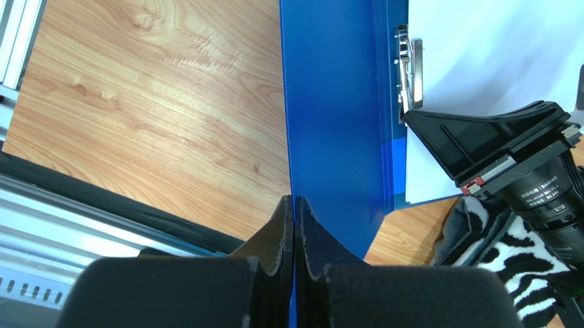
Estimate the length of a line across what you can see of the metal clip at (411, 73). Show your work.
Actual size ~ 2.6 cm
Edges: (397, 73), (422, 73)
Apparent size = 422 - 397 = 25 px
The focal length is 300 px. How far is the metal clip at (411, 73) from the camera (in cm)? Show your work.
Distance from the camera = focal length * actual size / apparent size = 300 * 2.6 / 25 = 31.2 cm
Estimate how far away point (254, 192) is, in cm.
33.0
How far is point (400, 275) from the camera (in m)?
0.032
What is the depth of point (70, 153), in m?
0.281
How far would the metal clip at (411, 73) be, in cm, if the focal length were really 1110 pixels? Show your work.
Distance from the camera = focal length * actual size / apparent size = 1110 * 2.6 / 25 = 115.4 cm
